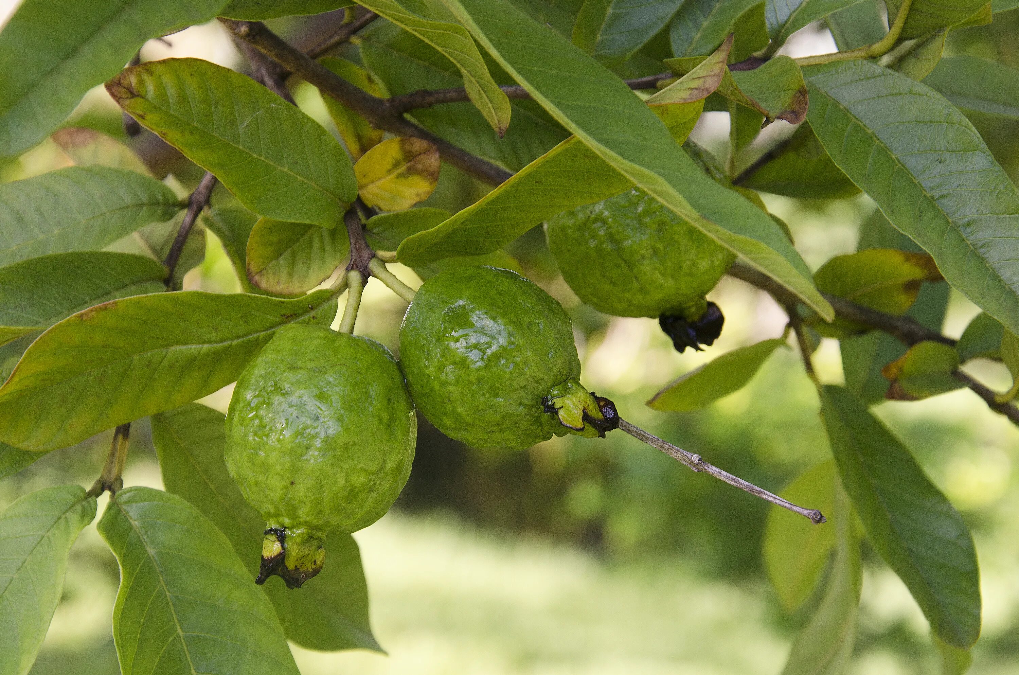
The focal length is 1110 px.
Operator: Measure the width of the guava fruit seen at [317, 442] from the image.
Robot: 4.7 centimeters
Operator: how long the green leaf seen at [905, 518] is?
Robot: 10.2 centimeters
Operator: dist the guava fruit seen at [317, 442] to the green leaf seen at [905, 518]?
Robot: 22.3 centimeters
